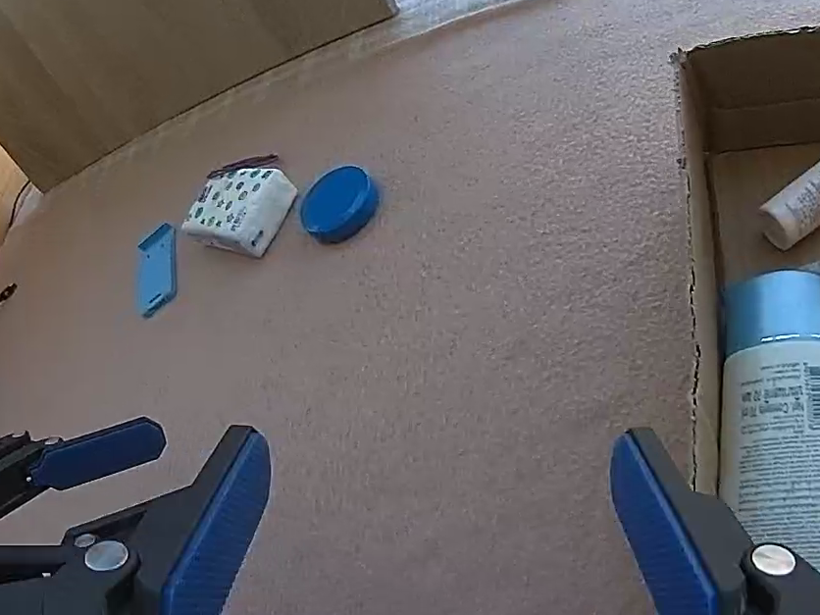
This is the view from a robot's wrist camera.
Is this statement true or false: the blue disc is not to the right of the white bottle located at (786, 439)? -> true
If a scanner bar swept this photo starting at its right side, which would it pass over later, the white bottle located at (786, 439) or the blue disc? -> the blue disc
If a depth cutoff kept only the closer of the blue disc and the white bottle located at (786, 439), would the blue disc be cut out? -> yes
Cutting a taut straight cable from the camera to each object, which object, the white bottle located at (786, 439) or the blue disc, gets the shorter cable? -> the white bottle
